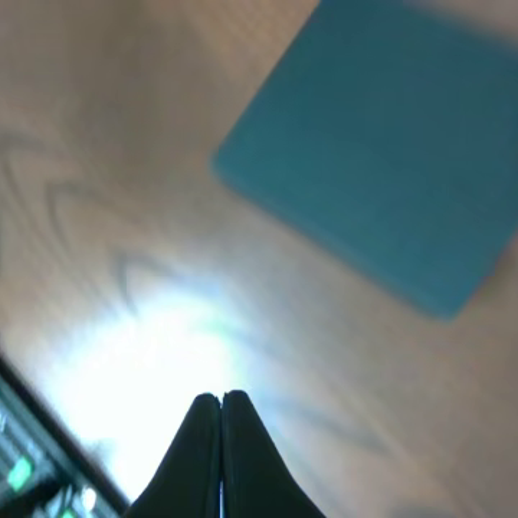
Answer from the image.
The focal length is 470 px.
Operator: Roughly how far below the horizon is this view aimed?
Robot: 78°
